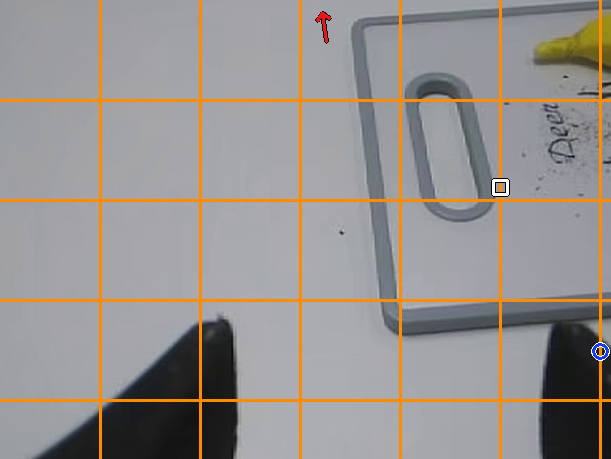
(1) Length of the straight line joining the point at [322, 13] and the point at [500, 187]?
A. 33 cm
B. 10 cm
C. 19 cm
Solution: C.
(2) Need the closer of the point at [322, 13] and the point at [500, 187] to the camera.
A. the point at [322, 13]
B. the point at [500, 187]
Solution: B.
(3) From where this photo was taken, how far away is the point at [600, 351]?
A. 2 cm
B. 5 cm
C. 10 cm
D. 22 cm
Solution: C.
